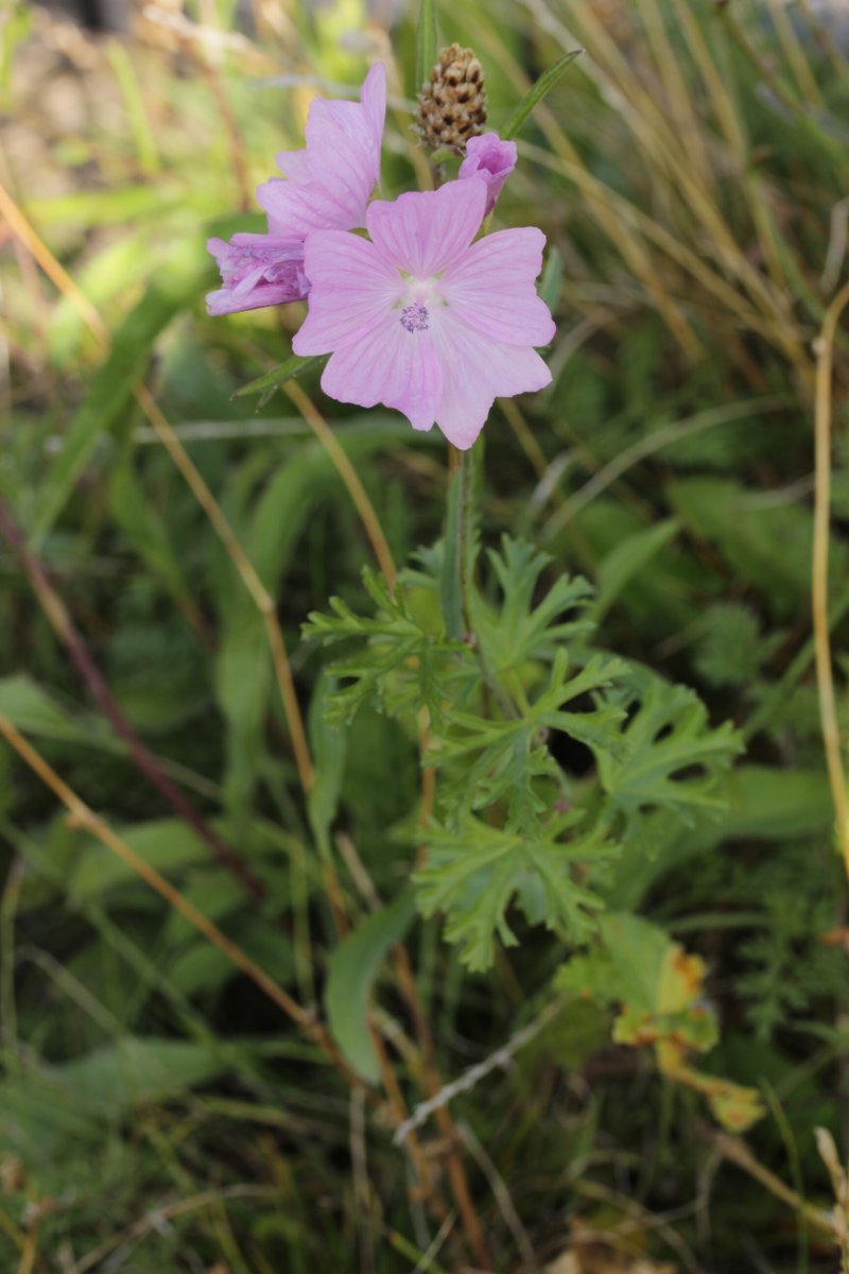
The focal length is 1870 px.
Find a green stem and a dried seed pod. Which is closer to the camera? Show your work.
Green stem: pixel (466, 535), depth: about 37.4 cm
Dried seed pod: pixel (452, 101), depth: about 33.6 cm
Depths: 33.6 < 37.4
Closer to the camera: dried seed pod
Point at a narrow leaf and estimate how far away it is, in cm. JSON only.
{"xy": [361, 981], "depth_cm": 47.1}
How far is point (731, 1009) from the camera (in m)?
0.545
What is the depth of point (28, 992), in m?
0.615
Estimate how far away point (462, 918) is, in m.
0.412
